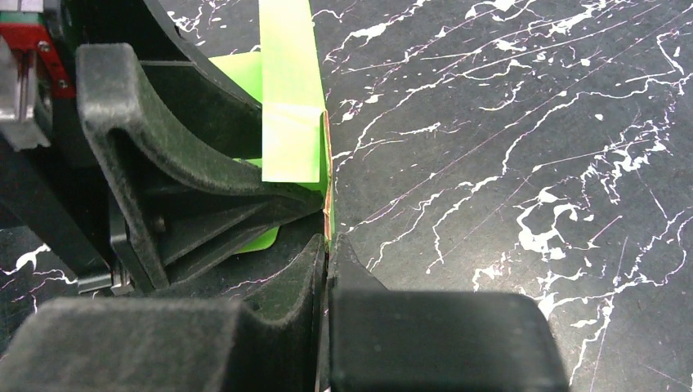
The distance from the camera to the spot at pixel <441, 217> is 20.1 centimeters.
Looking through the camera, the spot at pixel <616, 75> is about 24.1 centimeters away.
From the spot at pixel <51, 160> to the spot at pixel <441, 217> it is 17.1 centimeters.
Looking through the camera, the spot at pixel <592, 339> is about 16.9 centimeters away.
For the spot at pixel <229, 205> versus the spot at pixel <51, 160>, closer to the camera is the spot at pixel <51, 160>.
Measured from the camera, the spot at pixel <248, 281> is 19.0 centimeters away.
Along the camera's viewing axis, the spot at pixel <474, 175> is 21.2 centimeters out.
